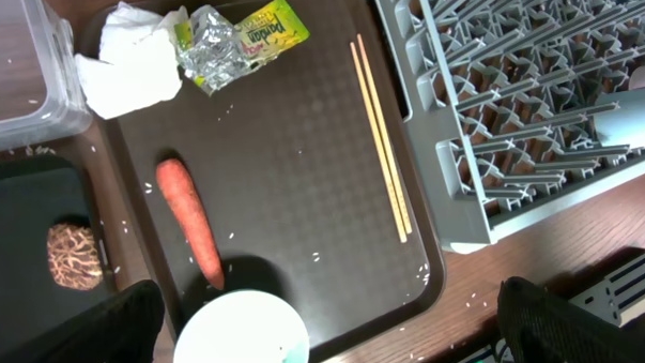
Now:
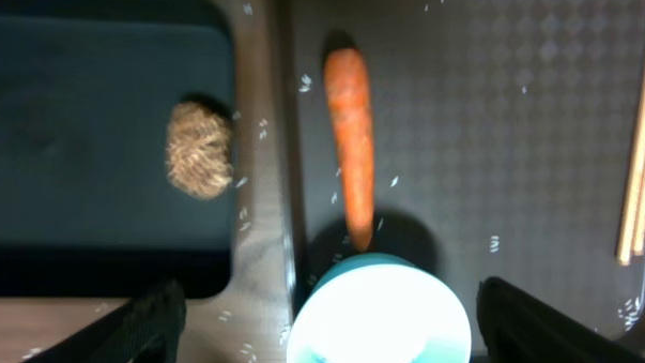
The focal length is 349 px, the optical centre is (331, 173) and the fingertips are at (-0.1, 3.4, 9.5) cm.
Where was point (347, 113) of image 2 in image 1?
[177, 200]
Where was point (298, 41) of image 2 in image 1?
[135, 161]
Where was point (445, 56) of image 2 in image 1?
[241, 145]
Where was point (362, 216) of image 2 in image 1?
[211, 267]
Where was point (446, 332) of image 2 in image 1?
[289, 335]
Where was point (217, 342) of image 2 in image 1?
out of view
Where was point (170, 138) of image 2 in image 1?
[51, 251]
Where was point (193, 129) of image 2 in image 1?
[65, 242]
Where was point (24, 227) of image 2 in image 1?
out of view
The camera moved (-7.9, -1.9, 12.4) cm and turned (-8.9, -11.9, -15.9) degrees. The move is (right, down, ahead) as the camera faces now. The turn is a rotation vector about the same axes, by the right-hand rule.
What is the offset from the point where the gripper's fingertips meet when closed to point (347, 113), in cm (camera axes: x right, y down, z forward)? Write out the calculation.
Match in image 1: (177, 200)
Lens distortion: small
Without the rotation = (177, 200) rotated by (8.9, 11.9, 15.9) degrees = (262, 115)
Disparity in x = 262 - 347 = -85 px
Pixels from centre = 262 - 331 = -69 px
Depth = (focal length × move right - pixels from centre × move ahead) / disparity = (349 × (-7.9) - (-69) × 12.4) / (-85) = (-2757.1 - (-855.6)) / (-85) = -1901.5 / (-85) = 22.4 cm
Right of the camera = (x - centre x) × depth / focal length = (347 - 331) × 22.4 / 349 = 1.0 cm
Down from the camera = (y - centre y) × depth / focal length = (113 - 173) × 22.4 / 349 = -3.9 cm
Offset = (right, down, depth) - fingertips = (1.0, -3.9, 22.4) - (-0.1, 3.4, 9.5) = (1.1, -7.3, 12.9) cm
If I closed now, would that point be between the fingertips? no
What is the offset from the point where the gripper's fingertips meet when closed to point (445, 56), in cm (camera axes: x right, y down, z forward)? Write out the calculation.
Match in image 1: (241, 145)
Lens distortion: small
Without the rotation = (241, 145) rotated by (8.9, 11.9, 15.9) degrees = (332, 78)
Disparity in x = 332 - 445 = -113 px
Pixels from centre = 332 - 331 = 1 px
Depth = (focal length × move right - pixels from centre × move ahead) / disparity = (349 × (-7.9) - 1 × 12.4) / (-113) = (-2757.1 - 12.4) / (-113) = -2769.5 / (-113) = 24.5 cm
Right of the camera = (x - centre x) × depth / focal length = (445 - 331) × 24.5 / 349 = 8.0 cm
Down from the camera = (y - centre y) × depth / focal length = (56 - 173) × 24.5 / 349 = -8.2 cm
Offset = (right, down, depth) - fingertips = (8.0, -8.2, 24.5) - (-0.1, 3.4, 9.5) = (8.1, -11.6, 15.0) cm
If I closed now, would that point be between the fingertips? no
